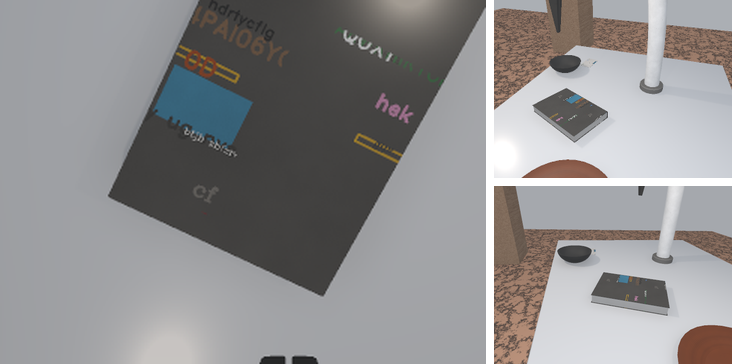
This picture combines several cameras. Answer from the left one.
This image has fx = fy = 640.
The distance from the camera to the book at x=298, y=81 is 0.339 m.
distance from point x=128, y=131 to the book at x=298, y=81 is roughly 0.109 m
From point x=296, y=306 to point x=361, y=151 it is 0.116 m.
